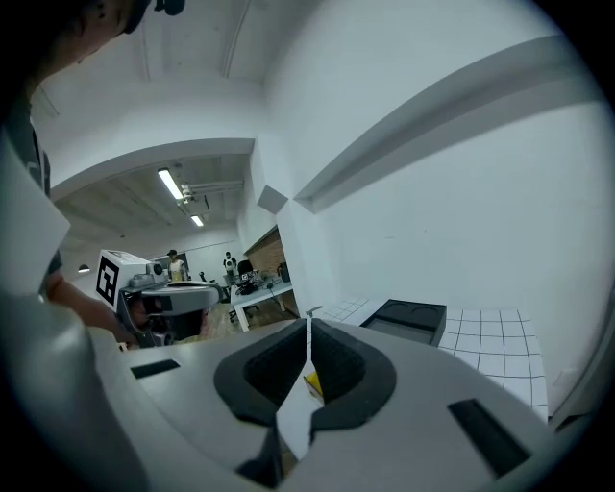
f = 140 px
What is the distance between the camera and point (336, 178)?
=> about 86.6 centimetres
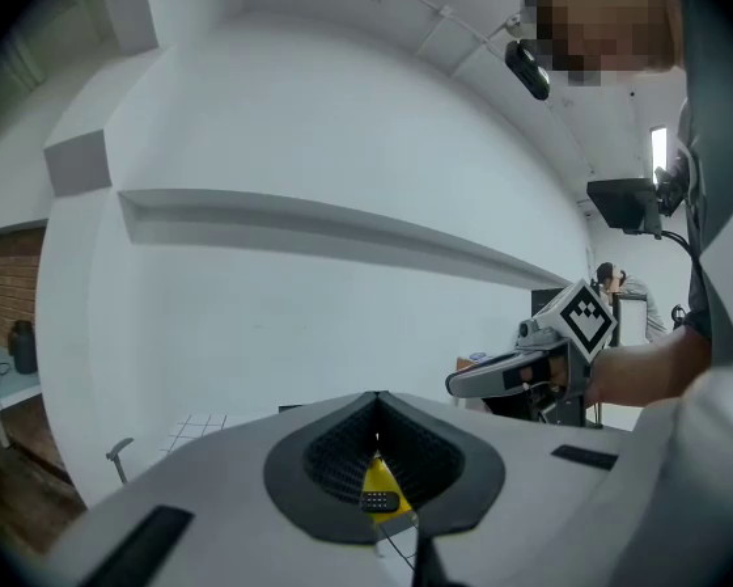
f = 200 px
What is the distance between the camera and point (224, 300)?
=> about 64.8 centimetres
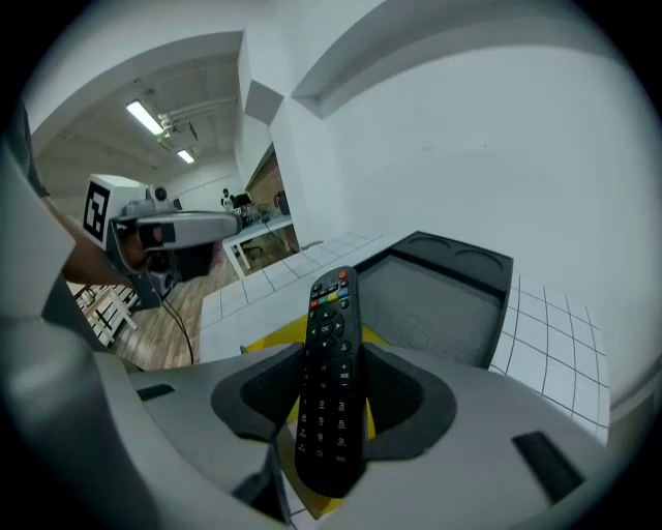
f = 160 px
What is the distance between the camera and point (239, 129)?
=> about 213.9 centimetres
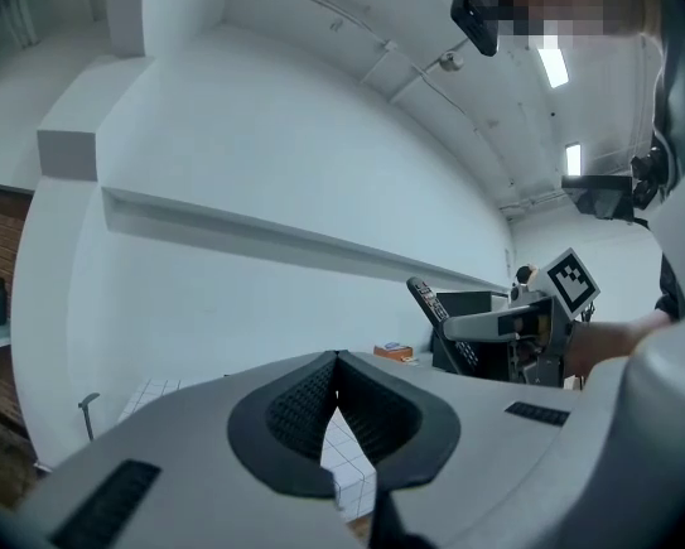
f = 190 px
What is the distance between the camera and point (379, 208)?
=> about 118.6 centimetres
